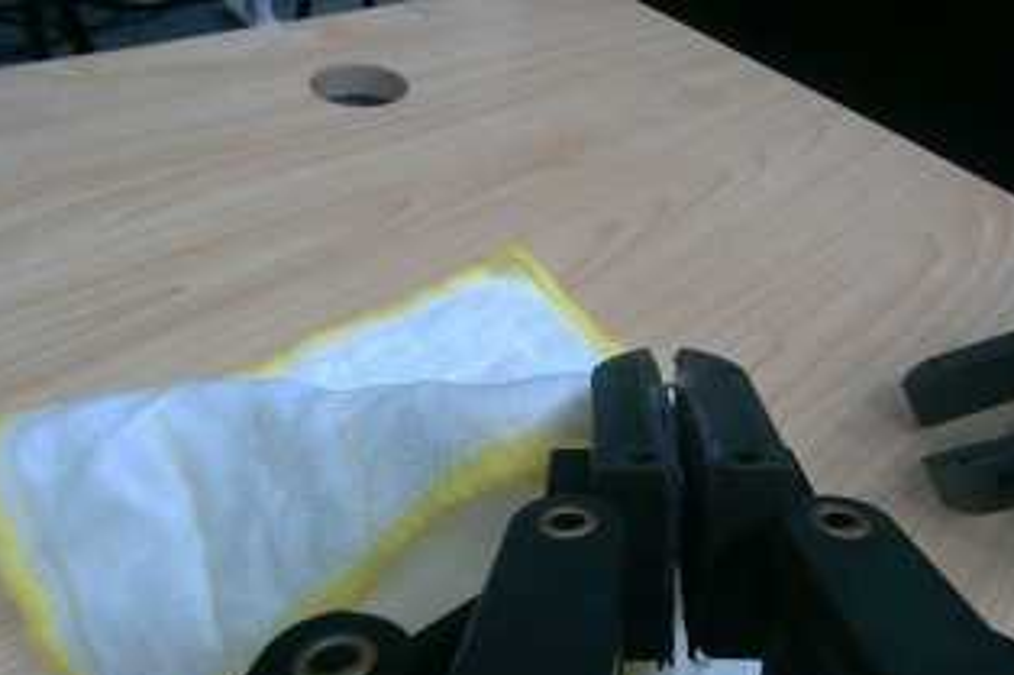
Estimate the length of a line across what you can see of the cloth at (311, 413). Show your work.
Real size ≈ 19.0 cm
Opposite edges: (31, 638), (518, 249)
Size in pixels = √((518 − 31)² + (638 − 249)²) = 623 px
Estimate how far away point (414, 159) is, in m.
0.33
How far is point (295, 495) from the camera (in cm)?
17.4
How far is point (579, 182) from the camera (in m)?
0.34
